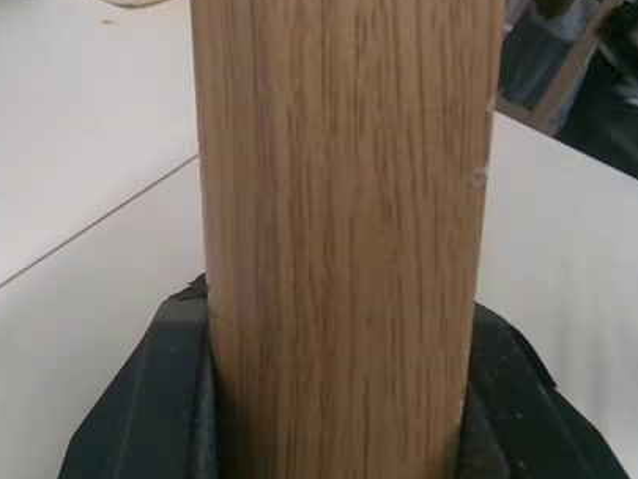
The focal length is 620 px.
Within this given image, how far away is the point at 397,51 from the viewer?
6.3cm

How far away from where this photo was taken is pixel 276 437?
69 millimetres

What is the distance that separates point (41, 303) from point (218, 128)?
9.38 inches

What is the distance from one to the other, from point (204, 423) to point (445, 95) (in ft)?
0.140

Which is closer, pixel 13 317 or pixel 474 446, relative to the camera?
pixel 474 446

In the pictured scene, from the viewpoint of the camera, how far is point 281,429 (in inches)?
2.68

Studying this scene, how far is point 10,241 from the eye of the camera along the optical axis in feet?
0.955

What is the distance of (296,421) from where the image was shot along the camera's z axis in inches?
2.66

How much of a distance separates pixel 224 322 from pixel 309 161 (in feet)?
0.068

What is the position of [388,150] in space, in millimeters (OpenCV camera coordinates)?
(7, -9, 64)

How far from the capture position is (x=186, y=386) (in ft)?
0.220

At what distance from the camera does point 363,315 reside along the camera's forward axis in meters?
0.066

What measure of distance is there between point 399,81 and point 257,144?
0.051 feet

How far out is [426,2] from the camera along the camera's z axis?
0.207 ft

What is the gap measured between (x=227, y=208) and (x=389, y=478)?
35mm

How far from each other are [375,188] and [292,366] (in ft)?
0.068

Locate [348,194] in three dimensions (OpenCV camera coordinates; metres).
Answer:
(0.003, -0.005, 0.064)

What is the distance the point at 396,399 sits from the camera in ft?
0.223

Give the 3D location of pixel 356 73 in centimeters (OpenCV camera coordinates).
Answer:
(0.4, -1.7, 6.3)

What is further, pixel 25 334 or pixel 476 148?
pixel 25 334
